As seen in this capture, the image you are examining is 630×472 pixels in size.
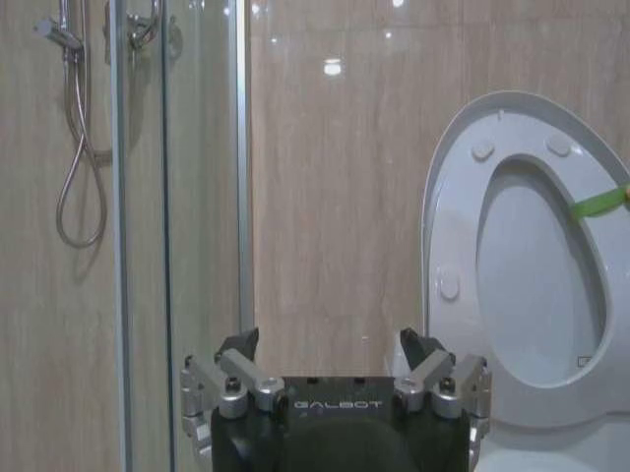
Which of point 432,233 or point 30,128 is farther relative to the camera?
point 30,128

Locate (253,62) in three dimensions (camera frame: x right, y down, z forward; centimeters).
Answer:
(-18.0, -38.1, 90.2)

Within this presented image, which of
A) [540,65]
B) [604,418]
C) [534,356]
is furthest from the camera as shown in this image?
[540,65]

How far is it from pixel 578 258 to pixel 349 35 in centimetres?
66.9

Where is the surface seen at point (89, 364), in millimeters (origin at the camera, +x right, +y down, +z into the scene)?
(-664, 270, 923)

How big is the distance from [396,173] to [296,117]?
0.296 m

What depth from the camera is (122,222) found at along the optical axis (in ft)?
1.217

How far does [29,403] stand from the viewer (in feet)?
3.088

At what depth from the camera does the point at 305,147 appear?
2.871ft

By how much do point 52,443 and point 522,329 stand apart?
1.249 m

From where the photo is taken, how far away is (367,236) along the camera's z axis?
84.4 cm

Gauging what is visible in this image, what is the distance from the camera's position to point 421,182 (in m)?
0.839

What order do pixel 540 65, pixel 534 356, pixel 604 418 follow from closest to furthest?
1. pixel 604 418
2. pixel 534 356
3. pixel 540 65

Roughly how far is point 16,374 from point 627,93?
5.885 feet

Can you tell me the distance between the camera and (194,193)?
0.596 metres

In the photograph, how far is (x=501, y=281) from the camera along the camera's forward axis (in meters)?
0.596

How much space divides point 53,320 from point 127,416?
728 millimetres

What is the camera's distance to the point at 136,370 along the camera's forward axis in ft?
1.428

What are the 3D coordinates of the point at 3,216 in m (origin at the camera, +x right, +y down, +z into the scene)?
(-0.938, -0.054, 0.951)

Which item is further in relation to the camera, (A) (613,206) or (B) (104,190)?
(B) (104,190)

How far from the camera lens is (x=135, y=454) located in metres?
0.450

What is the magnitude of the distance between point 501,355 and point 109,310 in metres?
0.988

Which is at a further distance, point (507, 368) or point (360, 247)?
point (360, 247)
